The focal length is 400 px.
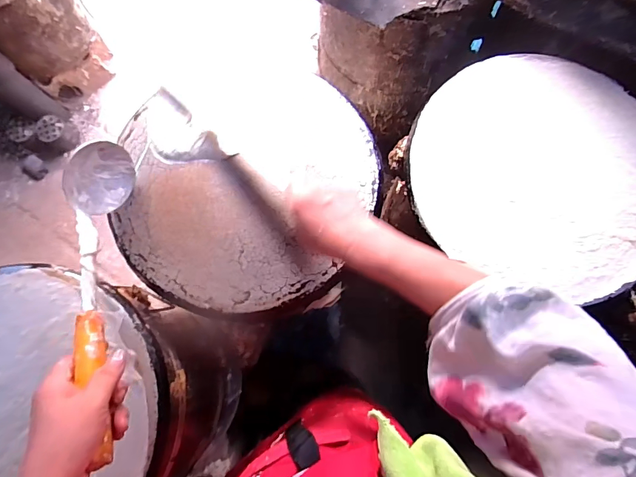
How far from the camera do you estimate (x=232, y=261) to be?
50.7 centimetres

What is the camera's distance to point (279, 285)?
0.50 metres

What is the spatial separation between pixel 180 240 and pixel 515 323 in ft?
1.29

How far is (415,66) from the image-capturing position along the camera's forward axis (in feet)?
2.44

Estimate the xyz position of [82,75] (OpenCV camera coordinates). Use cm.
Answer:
(-73.9, -51.5, 129.3)

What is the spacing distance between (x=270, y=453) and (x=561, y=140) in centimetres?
56.6

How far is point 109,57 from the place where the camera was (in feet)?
4.43

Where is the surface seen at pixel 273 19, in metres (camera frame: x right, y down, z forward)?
(-0.188, -0.932, 1.689)

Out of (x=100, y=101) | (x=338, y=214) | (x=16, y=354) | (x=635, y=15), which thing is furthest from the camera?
(x=100, y=101)

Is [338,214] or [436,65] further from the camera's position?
[436,65]

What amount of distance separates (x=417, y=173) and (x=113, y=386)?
0.42 meters

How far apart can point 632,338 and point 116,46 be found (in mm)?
1602

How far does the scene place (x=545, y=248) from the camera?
1.622ft

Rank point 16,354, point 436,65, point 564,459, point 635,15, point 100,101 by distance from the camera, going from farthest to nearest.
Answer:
point 100,101 > point 436,65 > point 635,15 > point 16,354 > point 564,459

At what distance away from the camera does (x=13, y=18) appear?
1064 mm

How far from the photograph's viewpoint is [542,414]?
0.27 metres

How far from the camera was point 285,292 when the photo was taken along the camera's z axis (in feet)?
1.65

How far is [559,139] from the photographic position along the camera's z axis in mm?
536

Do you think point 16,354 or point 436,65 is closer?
point 16,354

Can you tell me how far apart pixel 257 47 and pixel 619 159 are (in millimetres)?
1402

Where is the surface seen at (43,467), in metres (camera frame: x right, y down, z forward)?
(-0.196, 0.164, 0.297)

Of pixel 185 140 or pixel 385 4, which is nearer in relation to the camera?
pixel 185 140

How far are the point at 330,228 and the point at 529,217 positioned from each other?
0.933 ft
